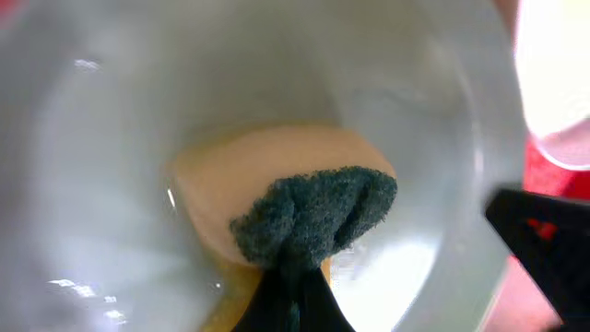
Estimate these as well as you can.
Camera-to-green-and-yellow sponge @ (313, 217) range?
About 7.9 cm

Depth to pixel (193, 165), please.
About 8.7 cm

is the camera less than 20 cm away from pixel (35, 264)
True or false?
True

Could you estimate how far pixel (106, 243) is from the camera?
About 8.3 cm

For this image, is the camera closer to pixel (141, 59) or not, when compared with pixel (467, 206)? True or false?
True

